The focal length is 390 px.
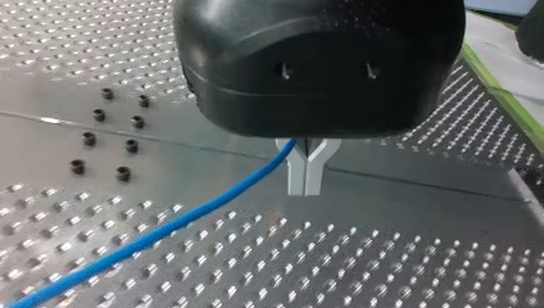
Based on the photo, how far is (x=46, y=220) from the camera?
0.24 meters

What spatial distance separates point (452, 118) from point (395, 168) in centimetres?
17.7

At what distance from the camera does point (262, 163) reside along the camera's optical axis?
1.105 ft

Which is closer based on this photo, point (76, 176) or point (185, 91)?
point (76, 176)

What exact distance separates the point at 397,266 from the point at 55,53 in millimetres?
351

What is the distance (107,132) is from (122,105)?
0.04m

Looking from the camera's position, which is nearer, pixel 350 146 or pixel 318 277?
pixel 318 277

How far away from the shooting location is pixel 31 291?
20.8 cm

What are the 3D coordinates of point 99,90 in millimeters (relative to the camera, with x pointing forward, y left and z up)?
(340, 154, 66)

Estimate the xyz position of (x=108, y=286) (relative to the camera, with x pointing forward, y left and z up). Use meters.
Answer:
(0.222, 0.095, -0.068)

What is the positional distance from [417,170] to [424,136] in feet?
0.23

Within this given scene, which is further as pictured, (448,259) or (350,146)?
(350,146)

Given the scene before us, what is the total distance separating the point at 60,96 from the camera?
1.052 ft

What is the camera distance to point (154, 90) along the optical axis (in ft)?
1.20

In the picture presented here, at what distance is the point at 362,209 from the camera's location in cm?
33.3

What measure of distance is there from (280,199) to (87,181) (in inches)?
5.53

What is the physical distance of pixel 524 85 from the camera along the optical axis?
28.14 inches

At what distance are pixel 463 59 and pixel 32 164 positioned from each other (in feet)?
2.25

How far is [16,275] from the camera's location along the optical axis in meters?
0.21

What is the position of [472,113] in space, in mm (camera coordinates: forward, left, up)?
(544, -273, 73)

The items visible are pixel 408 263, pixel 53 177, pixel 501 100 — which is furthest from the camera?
pixel 501 100

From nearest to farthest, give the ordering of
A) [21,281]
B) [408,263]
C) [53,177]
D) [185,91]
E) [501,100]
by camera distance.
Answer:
[21,281]
[53,177]
[408,263]
[185,91]
[501,100]

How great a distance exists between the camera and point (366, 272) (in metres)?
0.29
